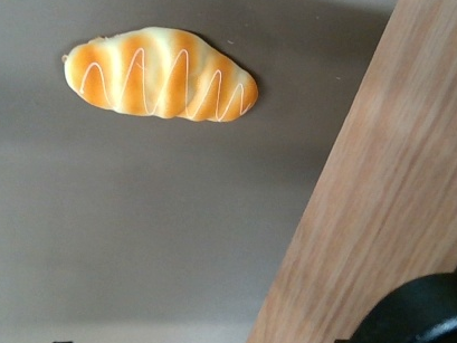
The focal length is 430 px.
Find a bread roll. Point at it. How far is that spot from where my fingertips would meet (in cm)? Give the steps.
Where the fingertips would meet: pixel (200, 326), depth ≈ 16.3 cm
Bread roll: pixel (163, 91), depth ≈ 29.1 cm
Forward = object depth - fingertip depth = 29.1 - 16.3 = 12.8 cm
Right of the fingertips ≈ -3.4 cm
Down from the fingertips ≈ -11.7 cm
Straight-line distance = √(forward² + right² + down²) = √(12.8² + (-3.4)² + (-11.7)²) = 17.7 cm
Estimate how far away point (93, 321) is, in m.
0.435
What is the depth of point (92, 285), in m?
0.411
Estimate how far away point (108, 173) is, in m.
0.354
